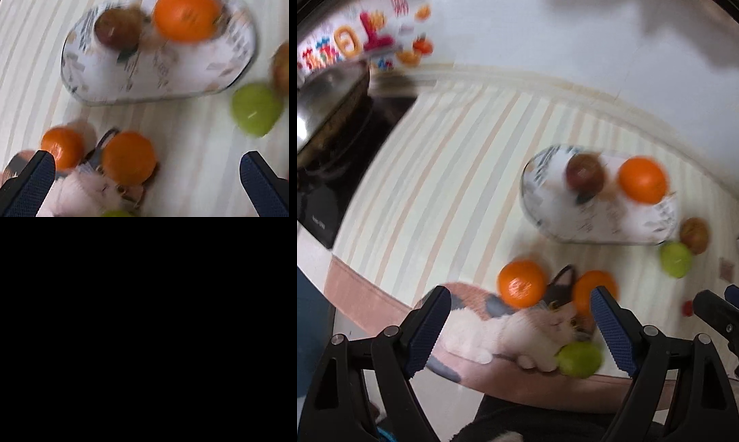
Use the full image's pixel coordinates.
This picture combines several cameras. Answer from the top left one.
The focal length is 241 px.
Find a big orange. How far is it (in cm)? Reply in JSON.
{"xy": [187, 13], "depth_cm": 25.9}
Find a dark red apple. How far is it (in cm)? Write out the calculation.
Position in the image: (117, 26)
Endpoints: (93, 29), (141, 29)
Size in the image = 141 - 93 = 48 px
Real size: about 6.4 cm
Depth = focal length * real size / size in the image = 241 * 6.4 / 48 = 32.1 cm
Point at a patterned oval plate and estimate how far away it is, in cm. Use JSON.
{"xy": [85, 70], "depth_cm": 35.6}
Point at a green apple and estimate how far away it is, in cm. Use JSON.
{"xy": [257, 110], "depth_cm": 23.7}
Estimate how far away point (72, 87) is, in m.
0.335
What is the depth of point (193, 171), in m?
0.282
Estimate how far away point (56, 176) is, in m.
0.333
